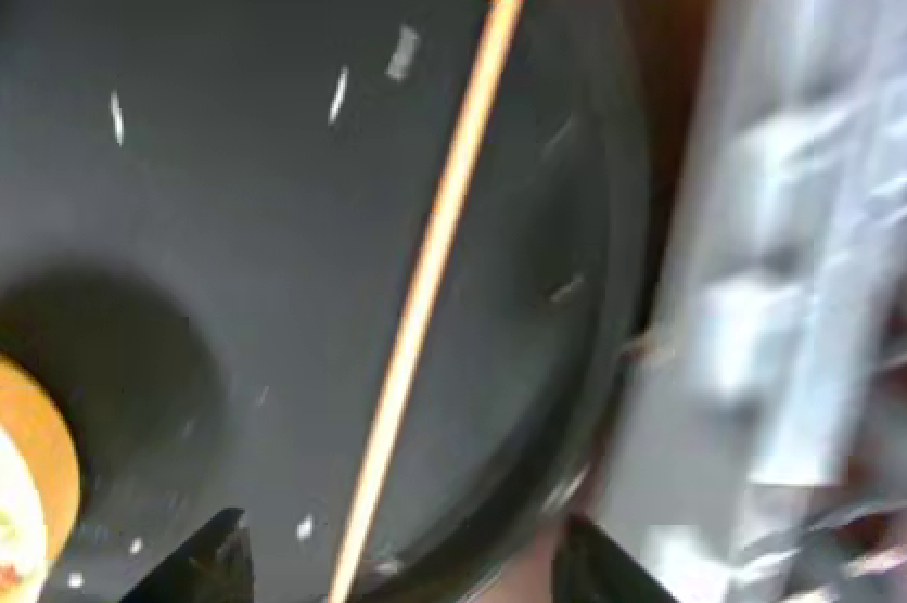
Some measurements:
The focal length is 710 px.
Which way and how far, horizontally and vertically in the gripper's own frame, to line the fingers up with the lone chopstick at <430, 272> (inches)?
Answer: The gripper should go 0.5 inches right and 1.2 inches down.
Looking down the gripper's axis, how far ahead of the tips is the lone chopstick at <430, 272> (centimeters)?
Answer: 16.6 centimeters along the approach axis.
